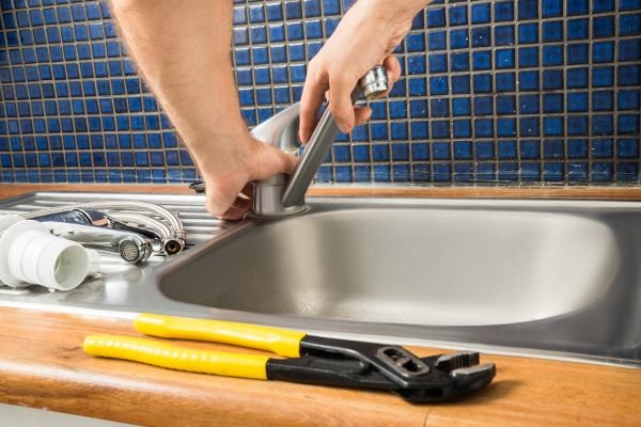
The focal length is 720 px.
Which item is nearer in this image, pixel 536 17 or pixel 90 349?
pixel 90 349

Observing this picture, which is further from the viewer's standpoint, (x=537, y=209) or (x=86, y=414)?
(x=537, y=209)

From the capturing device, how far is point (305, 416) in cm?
44

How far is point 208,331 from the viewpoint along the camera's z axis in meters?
0.54

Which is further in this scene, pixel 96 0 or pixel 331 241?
pixel 96 0

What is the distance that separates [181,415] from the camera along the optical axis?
18.6 inches

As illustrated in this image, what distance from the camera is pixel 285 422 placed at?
1.46ft

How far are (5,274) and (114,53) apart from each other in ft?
2.20

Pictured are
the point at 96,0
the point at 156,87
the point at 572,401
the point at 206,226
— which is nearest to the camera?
the point at 572,401

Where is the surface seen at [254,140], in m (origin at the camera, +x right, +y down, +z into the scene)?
(-0.08, -0.09, 0.91)

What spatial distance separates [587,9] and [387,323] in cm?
61

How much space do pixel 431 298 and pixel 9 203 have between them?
0.74m

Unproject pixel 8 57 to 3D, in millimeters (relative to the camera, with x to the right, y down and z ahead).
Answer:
(-593, -297, 1368)

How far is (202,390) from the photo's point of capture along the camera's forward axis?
474mm

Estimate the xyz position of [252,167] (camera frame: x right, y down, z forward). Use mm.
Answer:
(-86, -59, 911)

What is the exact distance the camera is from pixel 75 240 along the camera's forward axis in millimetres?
854

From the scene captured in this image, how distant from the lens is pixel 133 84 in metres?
1.28

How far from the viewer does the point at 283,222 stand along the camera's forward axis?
0.97m

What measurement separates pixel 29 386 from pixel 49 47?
3.11ft

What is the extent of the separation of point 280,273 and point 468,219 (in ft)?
0.84

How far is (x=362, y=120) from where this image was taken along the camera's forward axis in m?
0.95

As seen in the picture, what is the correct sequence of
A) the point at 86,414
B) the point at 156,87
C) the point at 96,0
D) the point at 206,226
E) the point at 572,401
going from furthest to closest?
1. the point at 96,0
2. the point at 206,226
3. the point at 156,87
4. the point at 86,414
5. the point at 572,401

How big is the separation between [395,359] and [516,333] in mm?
114
